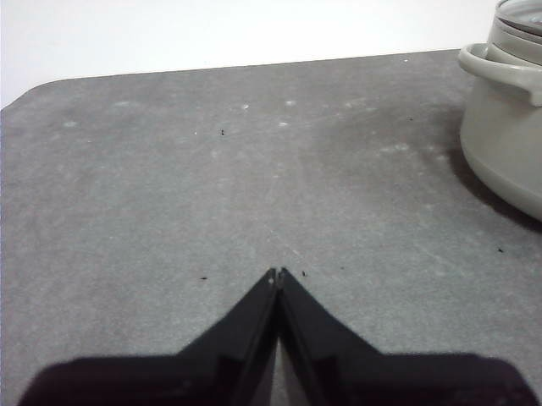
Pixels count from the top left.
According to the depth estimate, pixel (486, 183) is 32 centimetres from the camera.
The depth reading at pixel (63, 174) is 40 centimetres.
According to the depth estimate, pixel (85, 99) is 59 centimetres from the camera.
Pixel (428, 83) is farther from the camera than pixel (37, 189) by 19 centimetres.
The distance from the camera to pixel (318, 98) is 55 centimetres.
